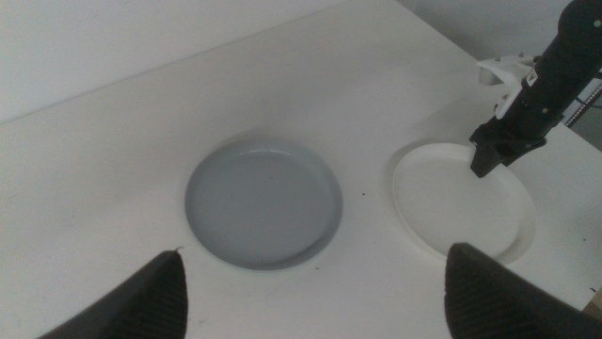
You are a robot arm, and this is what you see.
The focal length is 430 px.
Query: Identify whichever of the surface at [352, 282] and the surface at [472, 23] lies farther from the camera.
[1] the surface at [352, 282]
[2] the surface at [472, 23]
Result: 2
Query: ok so the surface at [514, 139] and the surface at [456, 255], which one is further away from the camera in this shot
[1] the surface at [514, 139]
[2] the surface at [456, 255]
Result: 1
Query: does the surface at [207, 310] sit further than 90 centimeters away from the lens
[1] No
[2] Yes
Result: 1
Query: Looking at this photo, what's the depth of the surface at [55, 237]?
[1] 75.4 centimeters
[2] 47.6 centimeters
Result: 2
Query: How far is the surface at [352, 282] to the surface at [472, 23]?
[1] 67.5 centimeters
[2] 173.5 centimeters
[3] 42.1 centimeters
[4] 108.2 centimeters
Result: 1
Query: Find the real distance, not the image one, between the surface at [456, 255] and the surface at [514, 139].
[1] 46.1 centimeters
[2] 98.3 centimeters
Result: 1
Query: What's the camera's distance to the surface at [573, 260]?
[1] 54.3 centimeters
[2] 245.1 centimeters
[3] 25.6 centimeters
[4] 115.4 centimeters
Result: 1
